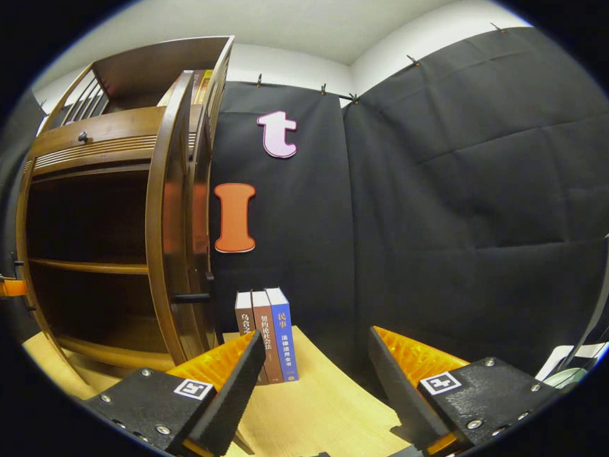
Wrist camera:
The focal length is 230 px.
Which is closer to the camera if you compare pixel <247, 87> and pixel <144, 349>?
Pixel <144, 349> is closer to the camera.

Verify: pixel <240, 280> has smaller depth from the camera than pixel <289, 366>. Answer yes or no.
no

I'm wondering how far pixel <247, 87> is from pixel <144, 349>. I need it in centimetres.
That's roughly 144.9 cm.

